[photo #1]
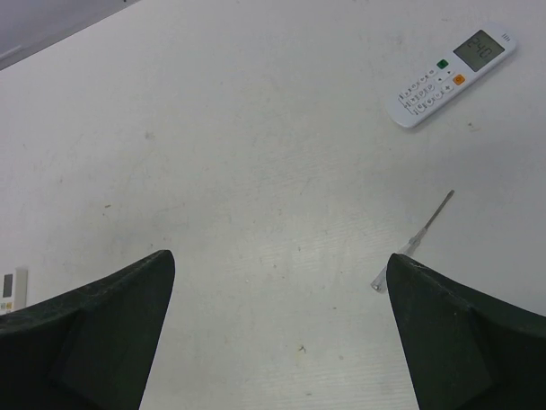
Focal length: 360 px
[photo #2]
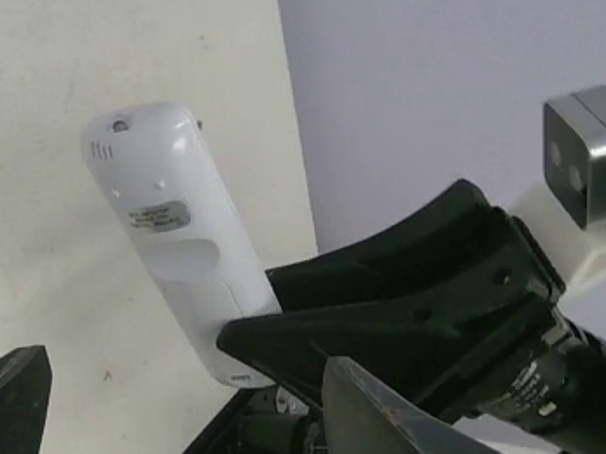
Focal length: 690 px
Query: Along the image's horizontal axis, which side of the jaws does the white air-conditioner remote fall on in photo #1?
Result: right
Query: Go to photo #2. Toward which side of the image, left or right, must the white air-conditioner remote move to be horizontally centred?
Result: right
